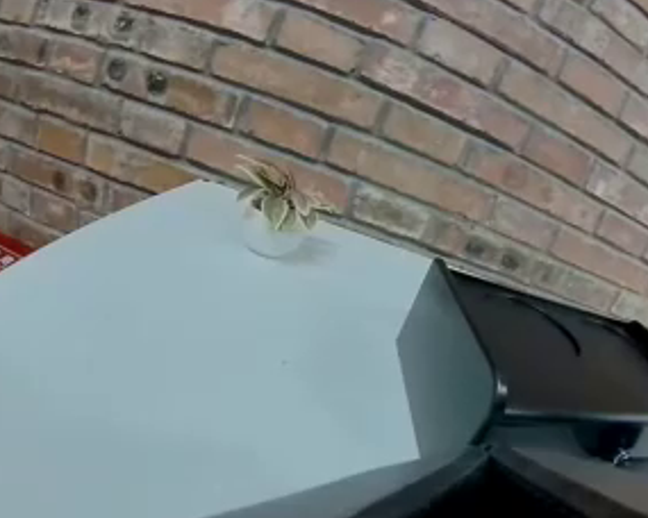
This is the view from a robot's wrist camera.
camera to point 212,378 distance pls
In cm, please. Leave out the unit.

20

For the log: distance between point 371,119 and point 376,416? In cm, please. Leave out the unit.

36

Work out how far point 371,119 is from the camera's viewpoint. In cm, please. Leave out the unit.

43

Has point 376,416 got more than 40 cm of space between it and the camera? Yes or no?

No

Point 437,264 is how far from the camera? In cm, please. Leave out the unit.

23

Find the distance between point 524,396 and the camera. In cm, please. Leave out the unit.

13

